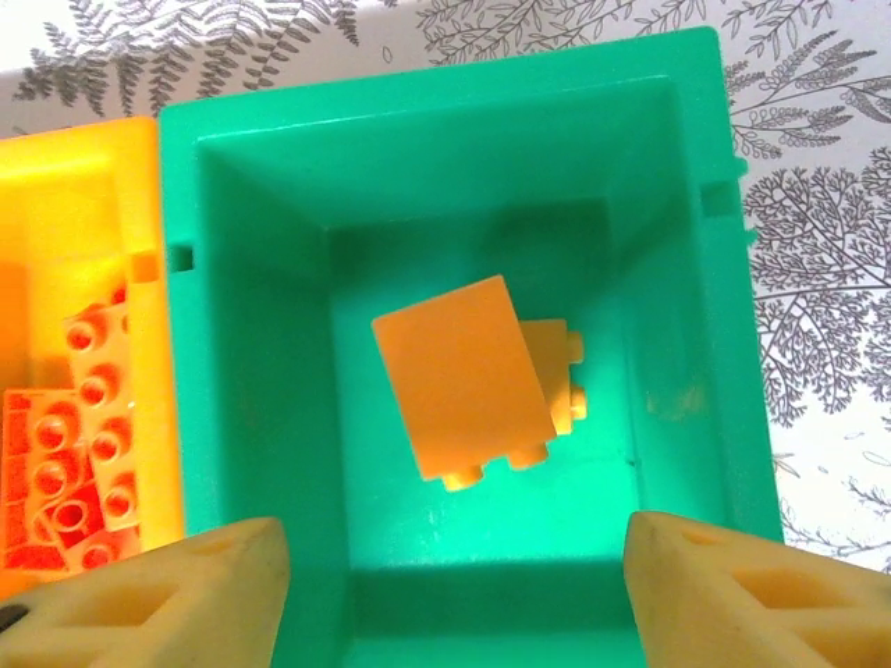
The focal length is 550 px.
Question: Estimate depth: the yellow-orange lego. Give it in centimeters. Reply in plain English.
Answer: Close to 12.2 cm.

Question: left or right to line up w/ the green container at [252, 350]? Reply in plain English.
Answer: Left.

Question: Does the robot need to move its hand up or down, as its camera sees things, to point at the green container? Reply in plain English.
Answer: Up, in its own frame.

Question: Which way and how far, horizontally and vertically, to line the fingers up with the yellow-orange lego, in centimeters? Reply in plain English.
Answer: Move 0.1 cm to the right and 1.2 cm up to align with the yellow-orange lego.

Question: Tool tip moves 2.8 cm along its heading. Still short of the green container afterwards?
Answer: Yes

